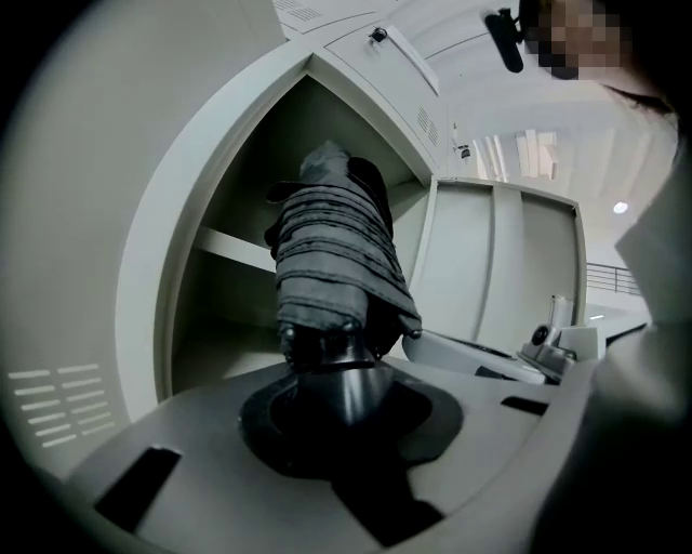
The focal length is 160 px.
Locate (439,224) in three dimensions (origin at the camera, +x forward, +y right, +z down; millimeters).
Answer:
(225, 143, -80)

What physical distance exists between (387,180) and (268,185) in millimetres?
352

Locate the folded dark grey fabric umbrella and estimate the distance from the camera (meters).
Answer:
[334, 253], 0.087 meters

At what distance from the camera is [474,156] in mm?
250

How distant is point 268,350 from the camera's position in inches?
14.51

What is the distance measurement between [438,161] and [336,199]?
27.3 centimetres

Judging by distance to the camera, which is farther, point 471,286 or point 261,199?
point 261,199

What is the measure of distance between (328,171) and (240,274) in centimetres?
42.8

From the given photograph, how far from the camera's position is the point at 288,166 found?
346 mm

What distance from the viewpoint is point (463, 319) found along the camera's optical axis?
0.594 feet

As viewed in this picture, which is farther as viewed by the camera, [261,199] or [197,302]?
[261,199]

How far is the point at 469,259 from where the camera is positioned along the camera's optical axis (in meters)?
0.193

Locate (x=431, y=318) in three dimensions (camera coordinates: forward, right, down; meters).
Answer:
(0.204, 0.116, 0.058)

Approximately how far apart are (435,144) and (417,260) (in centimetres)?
23.0

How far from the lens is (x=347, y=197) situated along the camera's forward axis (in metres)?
0.099

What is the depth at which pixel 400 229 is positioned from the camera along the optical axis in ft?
0.905

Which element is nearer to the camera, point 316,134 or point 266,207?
point 316,134

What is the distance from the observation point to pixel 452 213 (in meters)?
0.217
